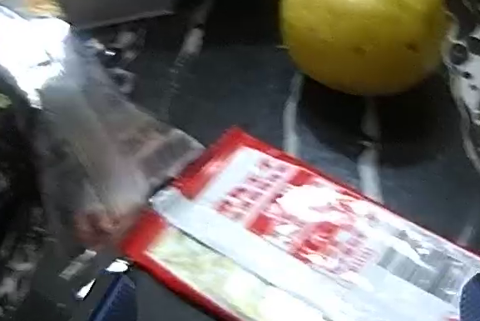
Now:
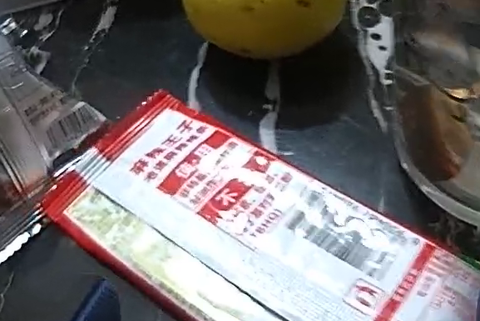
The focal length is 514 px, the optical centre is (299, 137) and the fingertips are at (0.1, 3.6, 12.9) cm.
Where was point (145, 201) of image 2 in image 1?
[234, 241]
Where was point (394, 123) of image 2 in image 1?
out of view
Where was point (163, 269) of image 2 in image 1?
[258, 309]
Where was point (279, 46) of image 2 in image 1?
[381, 85]
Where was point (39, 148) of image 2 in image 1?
[136, 178]
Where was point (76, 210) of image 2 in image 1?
[161, 251]
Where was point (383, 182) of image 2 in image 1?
[477, 222]
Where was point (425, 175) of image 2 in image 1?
out of view
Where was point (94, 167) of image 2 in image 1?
[177, 206]
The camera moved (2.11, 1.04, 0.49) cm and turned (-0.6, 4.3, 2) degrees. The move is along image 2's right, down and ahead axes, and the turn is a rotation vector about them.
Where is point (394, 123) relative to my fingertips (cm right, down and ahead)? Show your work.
Same point in image 1: out of view, so can't triangulate
Depth by eye ≈ 15.6 cm
Right of the camera = (x − centre x) × depth / focal length = (394 − 299) × 15.6 / 514 = 2.9 cm
Down from the camera = (y − centre y) × depth / focal length = (123 − 137) × 15.6 / 514 = -0.4 cm
Offset = (right, down, depth) − fingertips = (2.9, -0.4, 15.6) − (0.1, 3.6, 12.9) = (2.8, -4.0, 2.7) cm
If I closed now, would that point be between the fingertips? no
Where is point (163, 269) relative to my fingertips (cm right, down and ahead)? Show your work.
Same point in image 1: (258, 309)
Lens distortion: too large to triangulate
Depth by eye ≈ 13.3 cm
Right of the camera ≈ -3.7 cm
Down from the camera ≈ 3.6 cm
Offset = (right, down, depth) − fingertips = (-3.7, 3.6, 13.3) − (0.1, 3.6, 12.9) = (-3.8, 0.0, 0.4) cm
If I closed now, would that point be between the fingertips? maybe
